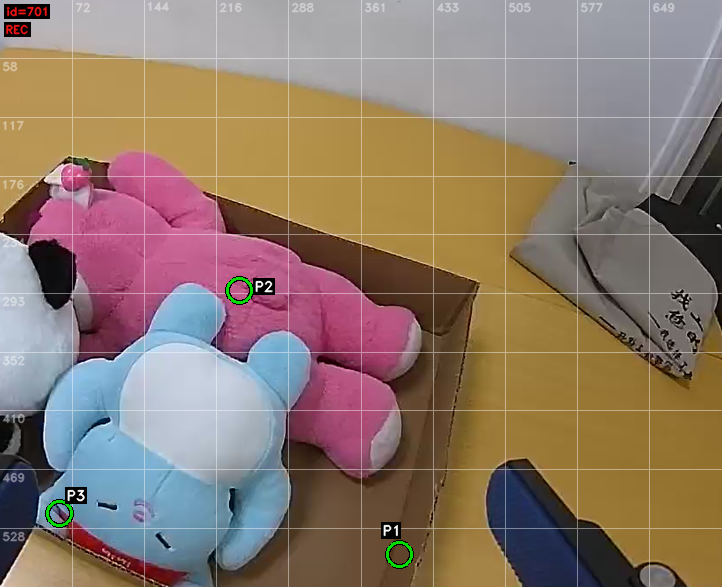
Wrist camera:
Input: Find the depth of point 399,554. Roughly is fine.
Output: 38 centimetres
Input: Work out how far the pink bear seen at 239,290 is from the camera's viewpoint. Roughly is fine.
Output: 39 centimetres
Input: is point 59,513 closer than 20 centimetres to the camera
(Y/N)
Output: N
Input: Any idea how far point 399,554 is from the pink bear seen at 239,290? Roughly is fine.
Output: 24 centimetres
